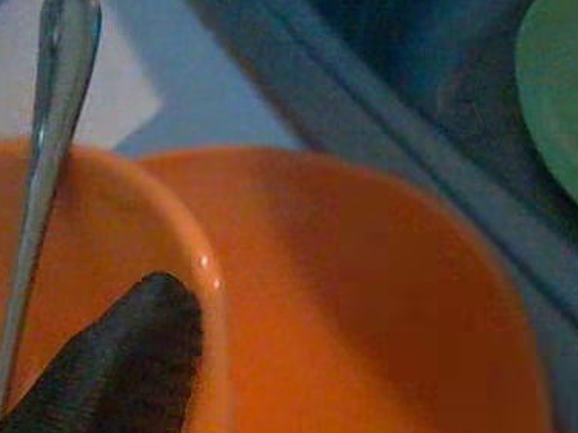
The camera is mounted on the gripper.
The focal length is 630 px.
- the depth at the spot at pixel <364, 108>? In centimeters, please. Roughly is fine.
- ~20 cm
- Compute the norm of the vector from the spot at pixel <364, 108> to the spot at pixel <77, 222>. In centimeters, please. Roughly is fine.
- ~10 cm
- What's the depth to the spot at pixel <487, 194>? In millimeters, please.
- ~165 mm
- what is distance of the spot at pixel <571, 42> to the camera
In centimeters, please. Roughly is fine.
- ~34 cm
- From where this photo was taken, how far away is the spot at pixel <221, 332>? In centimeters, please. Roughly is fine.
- ~10 cm
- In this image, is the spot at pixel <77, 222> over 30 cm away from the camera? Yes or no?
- no
